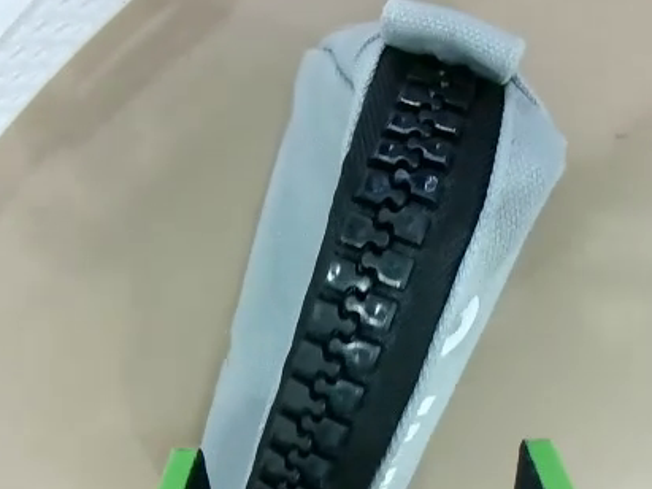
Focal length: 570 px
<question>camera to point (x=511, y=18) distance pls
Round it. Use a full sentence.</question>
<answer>The camera sees point (x=511, y=18) at a depth of 17 cm.</answer>
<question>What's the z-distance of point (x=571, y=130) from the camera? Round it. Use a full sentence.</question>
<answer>From where the picture was taken, point (x=571, y=130) is about 17 cm away.</answer>
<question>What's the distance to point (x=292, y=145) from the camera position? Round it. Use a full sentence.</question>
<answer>The camera depth at point (x=292, y=145) is 19 cm.</answer>
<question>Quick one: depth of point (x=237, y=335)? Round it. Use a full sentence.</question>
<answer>Point (x=237, y=335) is at a depth of 20 cm.</answer>
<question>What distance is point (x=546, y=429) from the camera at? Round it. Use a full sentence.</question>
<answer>The distance between the lens and point (x=546, y=429) is 19 cm.</answer>
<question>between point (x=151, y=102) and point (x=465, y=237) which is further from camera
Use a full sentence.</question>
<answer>Looking at point (x=151, y=102) and point (x=465, y=237), the one further back is point (x=151, y=102).</answer>
